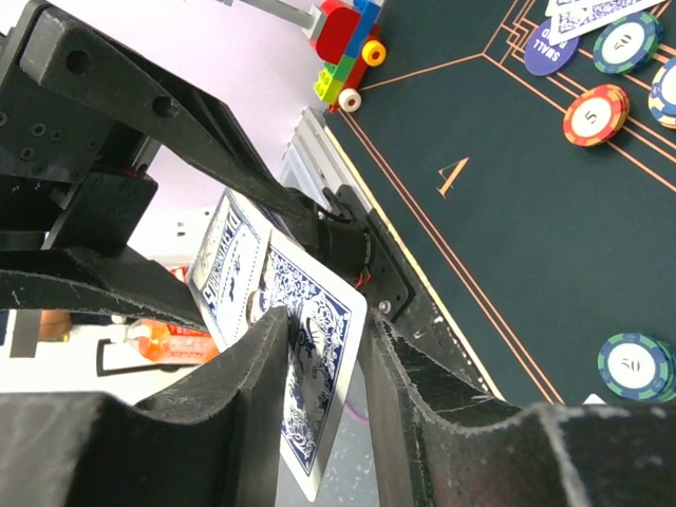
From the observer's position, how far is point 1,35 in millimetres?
202

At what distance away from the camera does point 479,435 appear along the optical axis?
0.042 metres

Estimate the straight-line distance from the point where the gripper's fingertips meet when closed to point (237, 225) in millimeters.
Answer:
73

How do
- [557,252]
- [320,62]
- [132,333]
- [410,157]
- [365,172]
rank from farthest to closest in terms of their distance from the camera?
[132,333], [320,62], [365,172], [410,157], [557,252]

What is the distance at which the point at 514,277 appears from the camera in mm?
375

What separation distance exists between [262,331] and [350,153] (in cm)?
51.5

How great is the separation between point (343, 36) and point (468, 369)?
15.76 inches

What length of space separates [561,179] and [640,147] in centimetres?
5.6

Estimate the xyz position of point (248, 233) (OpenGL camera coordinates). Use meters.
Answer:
(-0.035, 0.008, -0.180)

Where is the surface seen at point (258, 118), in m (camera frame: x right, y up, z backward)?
(-0.125, 0.210, -0.715)

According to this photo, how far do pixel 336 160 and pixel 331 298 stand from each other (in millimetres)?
520

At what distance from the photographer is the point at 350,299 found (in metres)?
0.123

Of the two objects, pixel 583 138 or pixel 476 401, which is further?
pixel 583 138

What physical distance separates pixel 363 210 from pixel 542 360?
0.278 m

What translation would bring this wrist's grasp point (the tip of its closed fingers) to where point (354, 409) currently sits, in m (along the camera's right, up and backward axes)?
(0.023, -0.149, -0.370)

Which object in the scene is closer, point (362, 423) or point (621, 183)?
point (621, 183)

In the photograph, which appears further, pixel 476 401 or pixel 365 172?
pixel 365 172

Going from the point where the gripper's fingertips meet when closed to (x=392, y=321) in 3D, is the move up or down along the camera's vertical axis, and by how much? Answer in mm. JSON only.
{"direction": "down", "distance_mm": 44}

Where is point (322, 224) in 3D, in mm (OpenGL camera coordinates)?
(-17, 31, -494)

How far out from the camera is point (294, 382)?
0.458 ft

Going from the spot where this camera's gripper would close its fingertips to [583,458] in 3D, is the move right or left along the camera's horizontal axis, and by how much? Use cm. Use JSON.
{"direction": "right", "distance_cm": 2.1}

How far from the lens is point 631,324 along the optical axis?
0.975ft

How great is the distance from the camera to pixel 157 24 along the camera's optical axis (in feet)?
1.889

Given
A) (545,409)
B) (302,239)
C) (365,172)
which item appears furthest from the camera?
(365,172)

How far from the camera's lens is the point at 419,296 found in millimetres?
464

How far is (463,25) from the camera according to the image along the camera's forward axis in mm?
460

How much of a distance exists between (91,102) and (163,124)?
0.083 feet
